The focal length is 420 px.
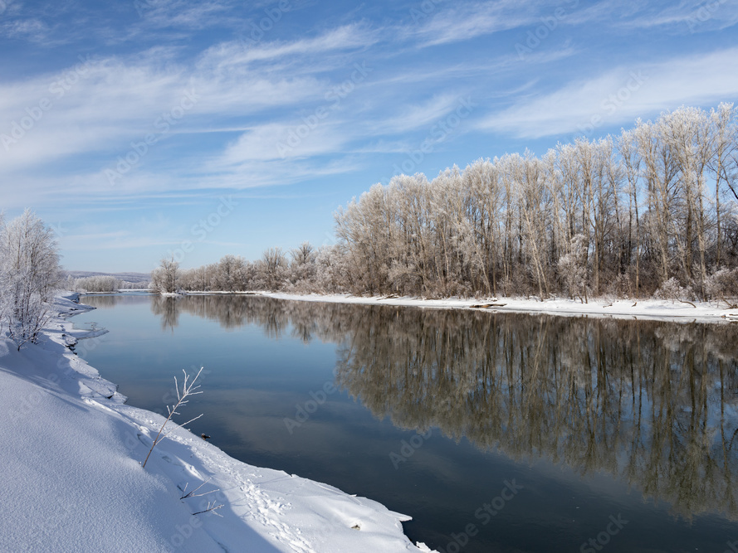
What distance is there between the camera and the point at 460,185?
47.6 meters

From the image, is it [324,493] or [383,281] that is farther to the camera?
[383,281]

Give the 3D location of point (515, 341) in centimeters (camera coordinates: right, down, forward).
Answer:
(699, 310, 2018)

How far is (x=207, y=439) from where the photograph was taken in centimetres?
881

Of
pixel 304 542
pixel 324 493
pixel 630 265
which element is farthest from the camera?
pixel 630 265

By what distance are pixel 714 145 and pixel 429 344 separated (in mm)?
28838

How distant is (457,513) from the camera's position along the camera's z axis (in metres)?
6.07

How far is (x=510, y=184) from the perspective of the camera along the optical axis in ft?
146

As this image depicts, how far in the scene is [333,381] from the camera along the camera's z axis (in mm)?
14056

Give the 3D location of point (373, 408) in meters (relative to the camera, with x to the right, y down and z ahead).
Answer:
(0.11, 3.53, 11.32)

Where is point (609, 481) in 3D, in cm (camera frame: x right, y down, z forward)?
(400, 341, 700)

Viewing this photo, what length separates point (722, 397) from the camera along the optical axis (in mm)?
11090

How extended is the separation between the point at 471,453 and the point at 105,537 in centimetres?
675

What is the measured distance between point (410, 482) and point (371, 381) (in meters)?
6.75

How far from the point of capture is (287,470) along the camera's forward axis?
7.35 metres

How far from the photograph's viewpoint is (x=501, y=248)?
50388mm

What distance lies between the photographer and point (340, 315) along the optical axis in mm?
37018

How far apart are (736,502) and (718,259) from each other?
33370 mm

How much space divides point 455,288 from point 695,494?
139ft

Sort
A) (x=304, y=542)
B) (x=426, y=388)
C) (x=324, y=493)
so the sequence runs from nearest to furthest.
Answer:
(x=304, y=542) → (x=324, y=493) → (x=426, y=388)

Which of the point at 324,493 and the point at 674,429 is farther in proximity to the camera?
the point at 674,429

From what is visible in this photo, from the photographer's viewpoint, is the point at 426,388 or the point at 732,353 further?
the point at 732,353

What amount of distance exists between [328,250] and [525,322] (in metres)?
54.7
